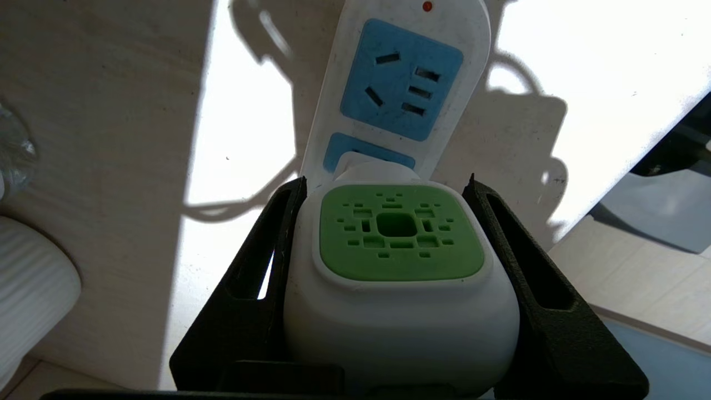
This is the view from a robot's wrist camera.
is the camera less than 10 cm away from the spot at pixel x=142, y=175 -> no
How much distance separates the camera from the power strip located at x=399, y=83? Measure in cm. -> It's 13.2 cm away.
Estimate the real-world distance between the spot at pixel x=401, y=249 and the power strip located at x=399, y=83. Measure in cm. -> My estimate is 7.7 cm.
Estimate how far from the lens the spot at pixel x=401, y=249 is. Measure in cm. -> That's 7.7 cm.
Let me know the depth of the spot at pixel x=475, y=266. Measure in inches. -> I'd say 2.9 in.
